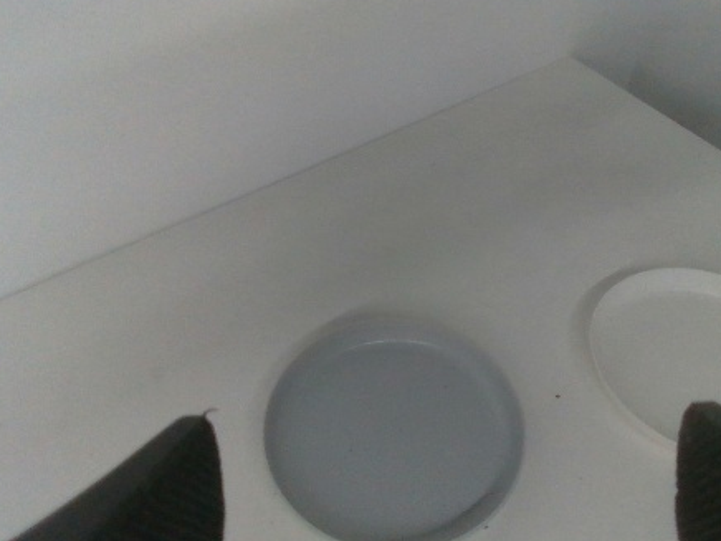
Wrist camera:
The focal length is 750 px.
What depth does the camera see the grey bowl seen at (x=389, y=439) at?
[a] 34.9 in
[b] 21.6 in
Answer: b
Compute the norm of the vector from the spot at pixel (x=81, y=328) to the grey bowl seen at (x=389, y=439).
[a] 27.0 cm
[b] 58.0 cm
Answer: a
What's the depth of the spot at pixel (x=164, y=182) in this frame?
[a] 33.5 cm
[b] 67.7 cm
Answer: b
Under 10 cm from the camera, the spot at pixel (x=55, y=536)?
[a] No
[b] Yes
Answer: b
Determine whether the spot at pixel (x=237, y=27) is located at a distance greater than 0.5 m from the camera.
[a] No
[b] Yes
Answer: b
